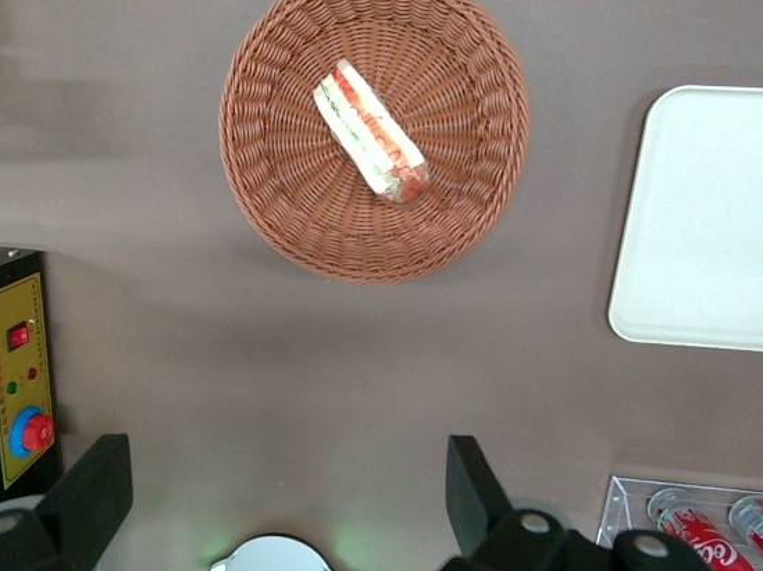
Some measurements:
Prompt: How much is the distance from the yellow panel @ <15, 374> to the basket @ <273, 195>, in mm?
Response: Looks like 350mm.

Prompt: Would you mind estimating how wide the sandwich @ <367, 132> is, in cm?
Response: I'd estimate 4.9cm.

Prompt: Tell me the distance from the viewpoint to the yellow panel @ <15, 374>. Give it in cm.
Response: Roughly 59.5cm.

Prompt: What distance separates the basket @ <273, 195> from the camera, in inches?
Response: 22.4in from the camera.

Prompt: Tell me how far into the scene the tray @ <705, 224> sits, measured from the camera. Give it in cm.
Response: The tray @ <705, 224> sits about 55.0cm away.

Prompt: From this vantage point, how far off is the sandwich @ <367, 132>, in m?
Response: The depth is 0.474m.

